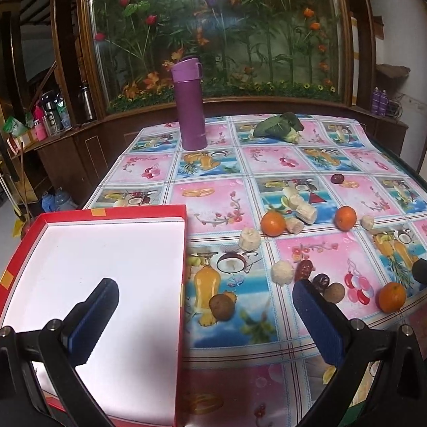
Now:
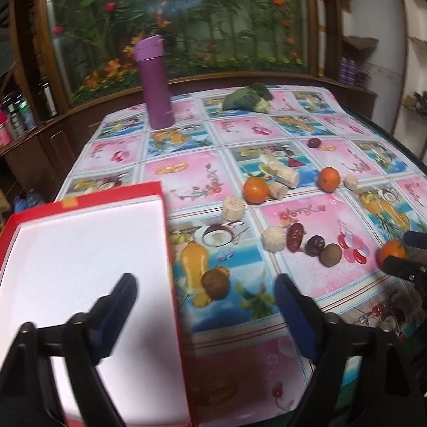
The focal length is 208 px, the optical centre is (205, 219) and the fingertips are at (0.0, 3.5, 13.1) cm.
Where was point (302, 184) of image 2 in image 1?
[319, 221]
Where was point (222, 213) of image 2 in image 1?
[239, 242]
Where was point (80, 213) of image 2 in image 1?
[106, 223]
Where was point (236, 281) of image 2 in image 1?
[241, 307]
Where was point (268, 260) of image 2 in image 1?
[274, 291]
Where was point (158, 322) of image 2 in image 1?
[162, 333]
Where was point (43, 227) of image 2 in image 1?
[70, 230]
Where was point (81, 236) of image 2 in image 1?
[105, 245]
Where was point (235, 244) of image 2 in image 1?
[246, 273]
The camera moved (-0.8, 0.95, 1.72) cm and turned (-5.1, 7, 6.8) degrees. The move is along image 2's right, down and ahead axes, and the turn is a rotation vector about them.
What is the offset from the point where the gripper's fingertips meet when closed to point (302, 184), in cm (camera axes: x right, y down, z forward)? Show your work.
Same point in image 1: (319, 221)
Lens distortion: too large to triangulate
Depth by eye ≈ 26.7 cm
Right of the camera ≈ 13.5 cm
Down from the camera ≈ -4.8 cm
From the fingertips = (right, down, depth) − fingertips = (13.5, -4.8, 26.7) − (0.0, 3.5, 13.1) = (13.5, -8.3, 13.6) cm
Between the fingers? no
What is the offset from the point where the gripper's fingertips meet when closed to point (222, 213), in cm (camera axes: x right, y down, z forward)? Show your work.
Same point in image 1: (239, 242)
Lens distortion: small
Corrected for the turn = (239, 242) rotated by (5.1, -7, -6.8) degrees = (215, 221)
Disparity in y = 221 − 213 = 8 px, too small to triangulate
Depth by eye ≈ 23.4 cm
Right of the camera = (x − centre x) × depth ÷ focal length = (222 − 205) × 23.4 ÷ 208 = 1.9 cm
Down from the camera = (y − centre y) × depth ÷ focal length = (213 − 219) × 23.4 ÷ 208 = -0.7 cm
From the fingertips = (right, down, depth) − fingertips = (1.9, -0.7, 23.4) − (0.0, 3.5, 13.1) = (1.9, -4.2, 10.3) cm
Between the fingers? no
